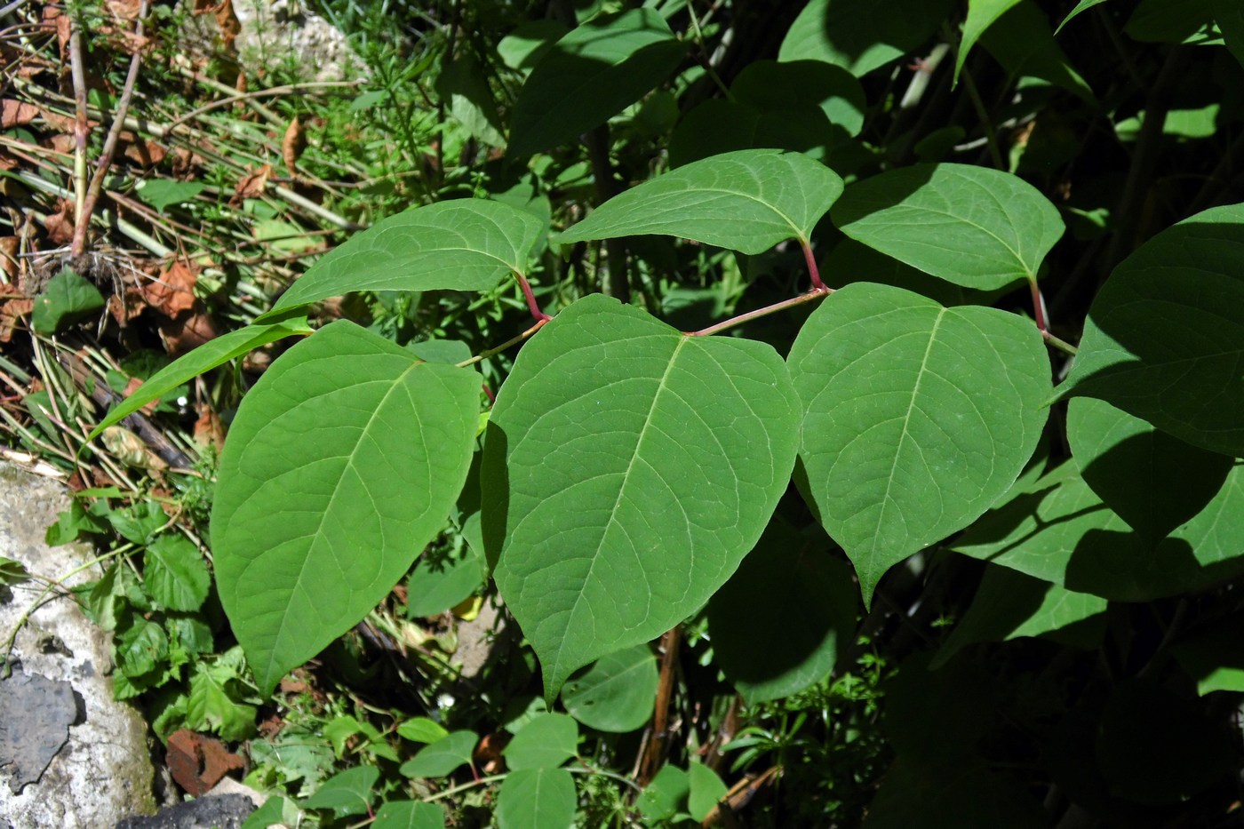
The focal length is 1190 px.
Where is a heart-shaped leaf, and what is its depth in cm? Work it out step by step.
Location: (627, 478)
Edges: (545, 691), (698, 336)
Span in pixels = √((698 - 545)² + (691 - 336)²) = 387 px
True span ≈ 12.0 cm
Depth = focal length · true span / span in pixels = 1190 · 12.0 / 387 = 36.9 cm
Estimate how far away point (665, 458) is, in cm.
37.5
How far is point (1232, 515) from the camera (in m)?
0.467
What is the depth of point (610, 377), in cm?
38.5
